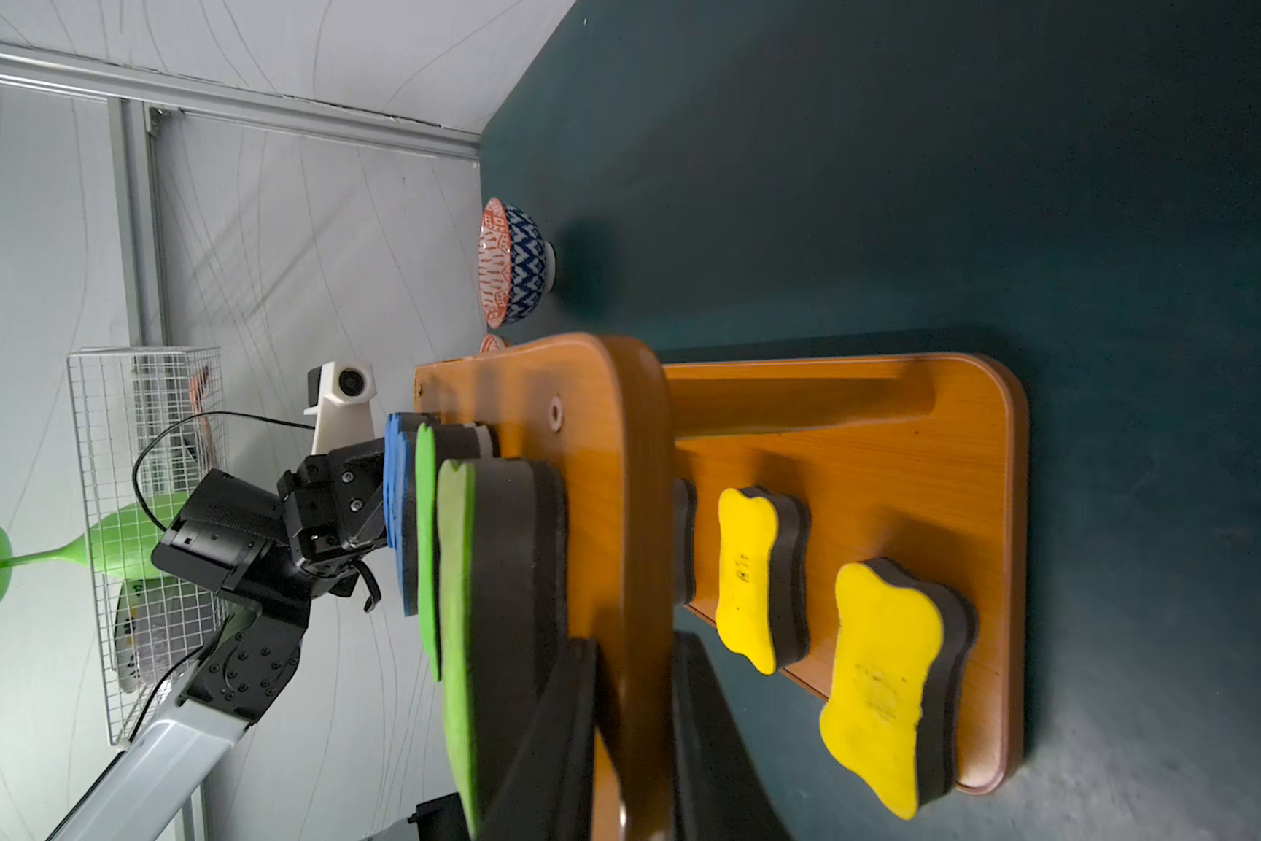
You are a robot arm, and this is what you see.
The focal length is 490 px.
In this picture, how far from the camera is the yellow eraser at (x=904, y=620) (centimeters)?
15.5 cm
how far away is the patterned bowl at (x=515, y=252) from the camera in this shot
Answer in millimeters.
447 mm
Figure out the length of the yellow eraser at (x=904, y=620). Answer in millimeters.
69 mm
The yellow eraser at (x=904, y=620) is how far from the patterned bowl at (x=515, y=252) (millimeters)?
390 mm
